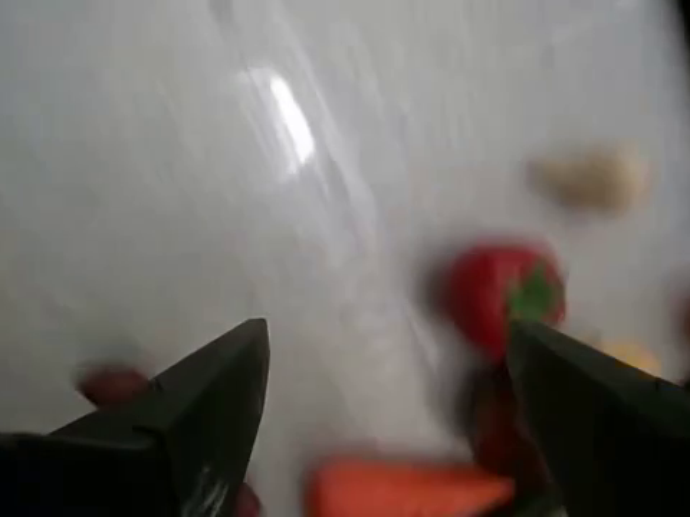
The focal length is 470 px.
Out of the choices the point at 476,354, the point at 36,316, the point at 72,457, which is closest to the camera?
the point at 72,457

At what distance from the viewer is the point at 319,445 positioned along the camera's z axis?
286 mm

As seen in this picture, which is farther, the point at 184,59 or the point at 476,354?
the point at 476,354

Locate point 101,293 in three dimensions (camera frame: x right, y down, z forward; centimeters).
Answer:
(-13.1, 1.9, 25.1)

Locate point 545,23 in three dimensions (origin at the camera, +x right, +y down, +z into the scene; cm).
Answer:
(12.8, -15.0, 29.8)

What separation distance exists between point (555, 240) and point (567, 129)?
0.241 feet

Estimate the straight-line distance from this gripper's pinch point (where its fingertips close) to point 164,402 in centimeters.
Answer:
5.6

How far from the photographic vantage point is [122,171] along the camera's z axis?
0.249 meters

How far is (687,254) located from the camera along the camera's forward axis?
1.110ft

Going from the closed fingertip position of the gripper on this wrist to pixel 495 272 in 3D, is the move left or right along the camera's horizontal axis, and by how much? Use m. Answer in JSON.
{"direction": "right", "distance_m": 0.069}

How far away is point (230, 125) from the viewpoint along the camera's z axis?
0.851 feet

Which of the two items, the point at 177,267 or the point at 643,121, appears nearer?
the point at 177,267

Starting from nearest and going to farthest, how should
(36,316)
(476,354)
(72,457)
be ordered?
(72,457) → (36,316) → (476,354)

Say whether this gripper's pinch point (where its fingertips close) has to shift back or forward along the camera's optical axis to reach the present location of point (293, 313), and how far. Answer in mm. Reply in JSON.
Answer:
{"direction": "forward", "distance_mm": 167}

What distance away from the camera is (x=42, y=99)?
23.7cm

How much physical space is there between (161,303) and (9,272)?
0.251 feet

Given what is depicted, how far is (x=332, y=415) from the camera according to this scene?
11.28 inches

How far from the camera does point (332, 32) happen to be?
0.268 meters

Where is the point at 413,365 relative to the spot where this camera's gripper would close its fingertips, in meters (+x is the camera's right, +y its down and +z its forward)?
(0.032, 0.049, 0.187)

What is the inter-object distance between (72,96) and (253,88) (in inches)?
3.65

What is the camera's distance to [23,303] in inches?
9.56

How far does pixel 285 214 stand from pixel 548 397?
20.3cm

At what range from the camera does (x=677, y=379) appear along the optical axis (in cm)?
34.6

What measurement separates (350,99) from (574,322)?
0.697 feet

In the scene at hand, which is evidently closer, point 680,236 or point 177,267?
point 177,267

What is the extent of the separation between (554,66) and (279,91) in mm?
179

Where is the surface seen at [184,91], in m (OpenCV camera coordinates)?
(-0.087, -0.090, 0.252)
